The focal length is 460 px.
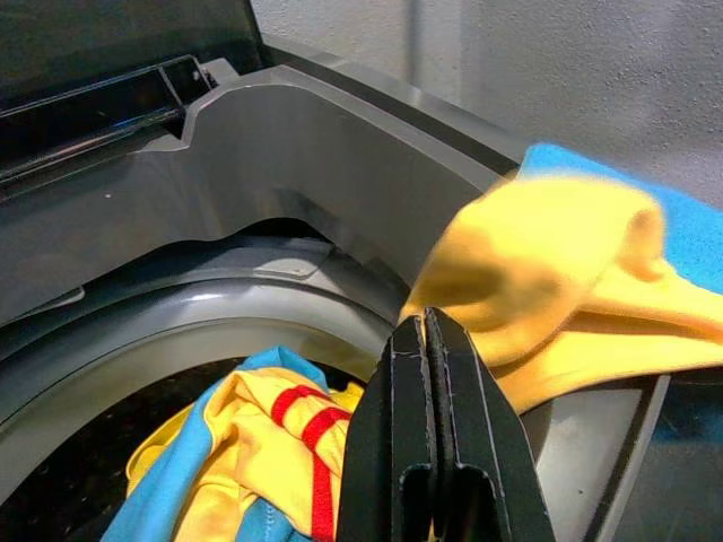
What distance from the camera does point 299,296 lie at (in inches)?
13.43

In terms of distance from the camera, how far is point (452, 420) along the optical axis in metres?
0.073

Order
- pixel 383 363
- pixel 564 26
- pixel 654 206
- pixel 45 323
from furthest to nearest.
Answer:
pixel 564 26, pixel 45 323, pixel 654 206, pixel 383 363

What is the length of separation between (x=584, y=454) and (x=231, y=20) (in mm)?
278

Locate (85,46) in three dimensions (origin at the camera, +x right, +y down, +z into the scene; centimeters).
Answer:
(-14.2, -11.4, 23.4)

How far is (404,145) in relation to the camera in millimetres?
203

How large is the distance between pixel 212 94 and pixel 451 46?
440mm

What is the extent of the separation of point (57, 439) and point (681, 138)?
2.029 feet

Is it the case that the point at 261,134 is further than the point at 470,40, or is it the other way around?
the point at 470,40

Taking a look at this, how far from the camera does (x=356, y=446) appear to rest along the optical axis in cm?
7.3

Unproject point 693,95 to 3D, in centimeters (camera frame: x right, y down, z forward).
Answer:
(31.2, -16.5, 43.2)

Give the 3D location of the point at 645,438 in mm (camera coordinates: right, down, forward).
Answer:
(66, 40, 106)

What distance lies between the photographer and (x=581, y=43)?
0.487m

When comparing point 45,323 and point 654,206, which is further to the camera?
point 45,323

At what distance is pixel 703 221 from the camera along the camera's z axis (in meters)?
0.139

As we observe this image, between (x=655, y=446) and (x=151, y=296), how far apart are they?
322 millimetres

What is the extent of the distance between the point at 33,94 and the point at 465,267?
23.3 cm

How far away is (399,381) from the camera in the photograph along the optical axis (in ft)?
0.269

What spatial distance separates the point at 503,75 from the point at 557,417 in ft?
1.829

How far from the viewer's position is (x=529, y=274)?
0.113 metres

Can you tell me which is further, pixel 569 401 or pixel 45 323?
pixel 45 323

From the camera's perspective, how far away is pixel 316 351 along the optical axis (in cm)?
35.8

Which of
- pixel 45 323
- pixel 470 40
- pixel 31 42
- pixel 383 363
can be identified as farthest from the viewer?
pixel 470 40
